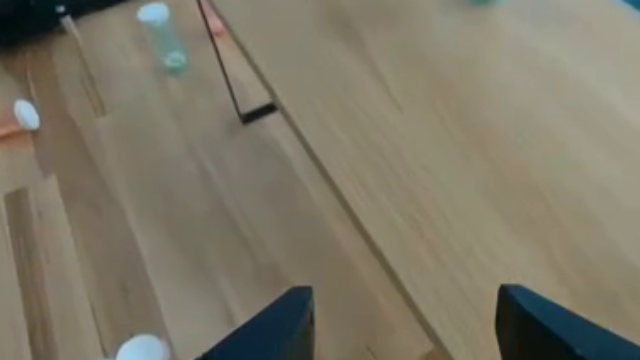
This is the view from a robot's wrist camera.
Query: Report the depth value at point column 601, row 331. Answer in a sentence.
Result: Point column 601, row 331 appears at a camera distance of 0.078 m.
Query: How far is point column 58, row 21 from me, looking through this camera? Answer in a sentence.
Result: The camera is separated from point column 58, row 21 by 0.613 m.
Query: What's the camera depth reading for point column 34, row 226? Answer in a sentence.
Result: In this image, the depth of point column 34, row 226 is roughly 0.451 m.
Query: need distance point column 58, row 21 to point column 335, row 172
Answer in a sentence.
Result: From point column 58, row 21 to point column 335, row 172 it is 0.487 m.
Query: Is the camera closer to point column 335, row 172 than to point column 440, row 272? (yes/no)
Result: No
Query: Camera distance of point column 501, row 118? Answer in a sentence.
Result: The camera's distance to point column 501, row 118 comes out to 0.260 m.
